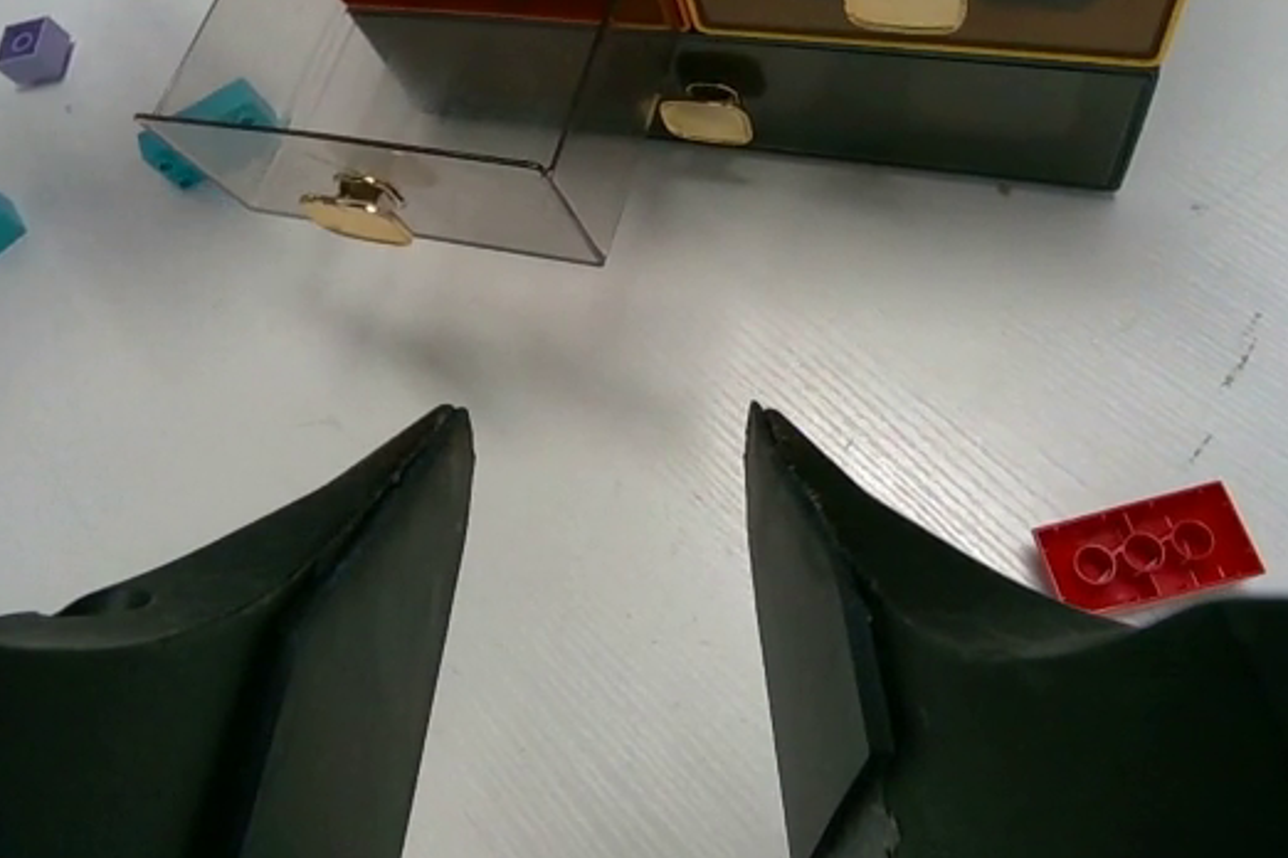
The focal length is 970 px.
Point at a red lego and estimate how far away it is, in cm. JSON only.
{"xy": [1158, 548], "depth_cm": 31.6}
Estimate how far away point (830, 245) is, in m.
0.415
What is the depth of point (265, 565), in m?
0.084
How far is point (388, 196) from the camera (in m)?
0.327
